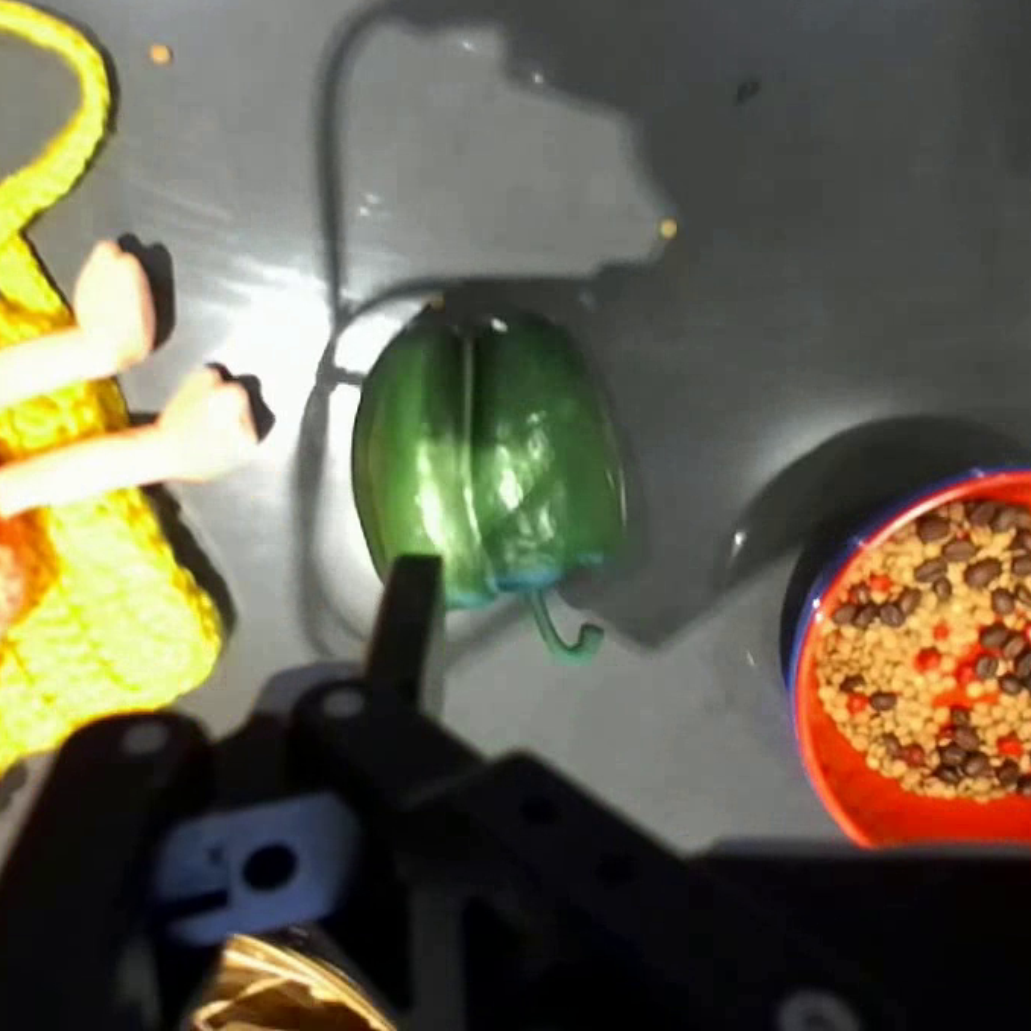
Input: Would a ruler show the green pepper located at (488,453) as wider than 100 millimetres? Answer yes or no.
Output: No
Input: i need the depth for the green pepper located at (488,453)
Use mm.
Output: 284 millimetres
